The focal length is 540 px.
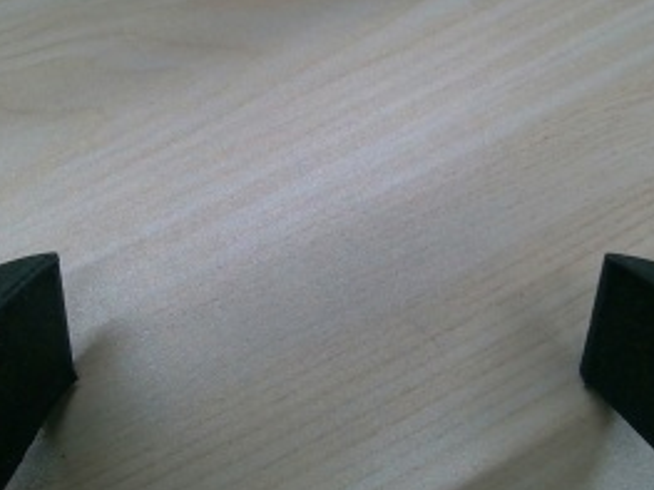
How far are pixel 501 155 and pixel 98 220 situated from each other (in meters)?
0.09

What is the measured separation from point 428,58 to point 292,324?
0.08 m

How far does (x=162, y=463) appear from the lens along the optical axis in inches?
3.69

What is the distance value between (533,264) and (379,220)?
33mm

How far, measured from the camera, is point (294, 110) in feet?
0.42

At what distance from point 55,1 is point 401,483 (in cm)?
14.4

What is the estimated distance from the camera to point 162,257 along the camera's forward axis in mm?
110

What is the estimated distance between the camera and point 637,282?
3.12 inches

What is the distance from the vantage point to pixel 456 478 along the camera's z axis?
9.7cm

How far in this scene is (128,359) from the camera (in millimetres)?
101

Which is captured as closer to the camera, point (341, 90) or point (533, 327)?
point (533, 327)

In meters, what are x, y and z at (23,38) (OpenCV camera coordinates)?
(-0.079, -0.054, 0.132)

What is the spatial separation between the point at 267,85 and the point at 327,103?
0.050ft

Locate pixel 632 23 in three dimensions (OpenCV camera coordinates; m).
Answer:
(0.079, -0.058, 0.148)

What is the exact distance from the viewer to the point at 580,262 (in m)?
0.12

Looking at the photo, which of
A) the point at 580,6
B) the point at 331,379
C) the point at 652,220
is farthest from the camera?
the point at 580,6

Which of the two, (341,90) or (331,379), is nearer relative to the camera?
(331,379)

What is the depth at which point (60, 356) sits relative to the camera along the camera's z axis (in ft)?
0.27

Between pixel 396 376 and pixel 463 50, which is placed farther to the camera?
pixel 463 50

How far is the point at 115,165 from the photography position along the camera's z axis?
0.388ft

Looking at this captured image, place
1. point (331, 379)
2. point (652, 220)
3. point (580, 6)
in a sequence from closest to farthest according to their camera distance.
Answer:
point (331, 379), point (652, 220), point (580, 6)

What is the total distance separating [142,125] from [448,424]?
3.62 inches

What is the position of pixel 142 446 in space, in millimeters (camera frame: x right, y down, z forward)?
(-33, 36, 94)
